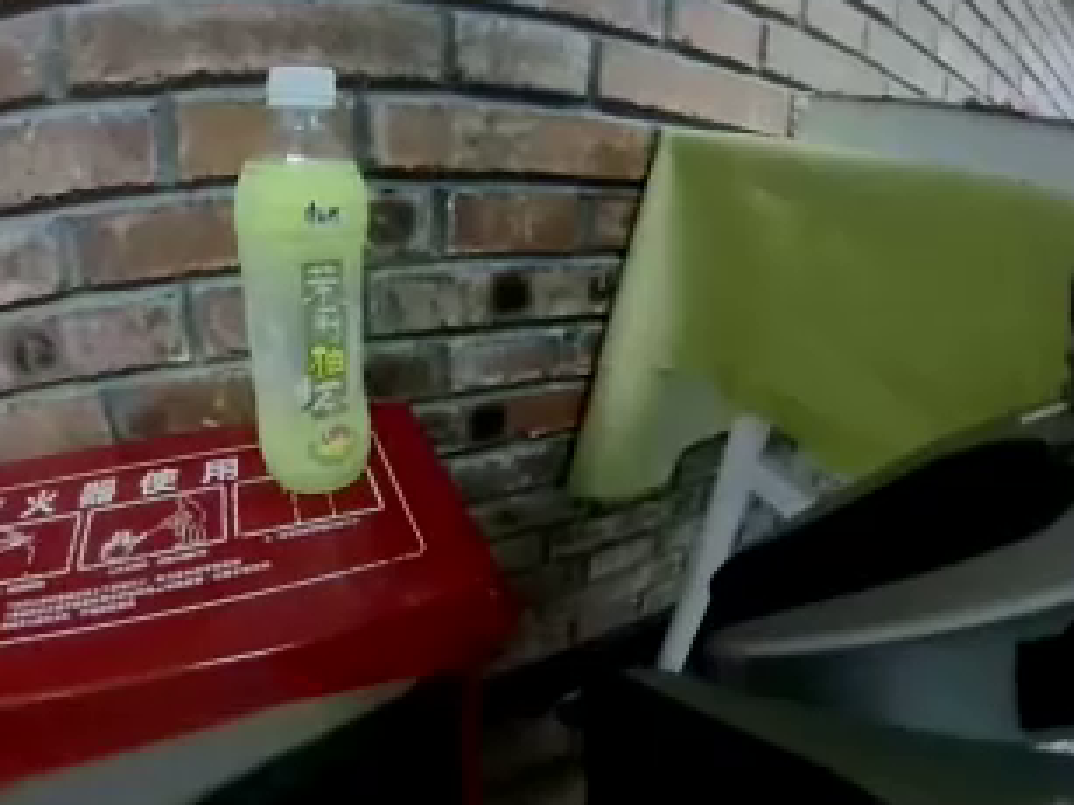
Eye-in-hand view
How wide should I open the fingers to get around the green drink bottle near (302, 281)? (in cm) Looks like 5.9 cm.
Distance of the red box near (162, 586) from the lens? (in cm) 22.9 cm, roughly.
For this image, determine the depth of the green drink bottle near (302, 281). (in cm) Depth: 23.2 cm.
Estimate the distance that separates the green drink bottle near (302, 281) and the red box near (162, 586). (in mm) Around 165 mm.
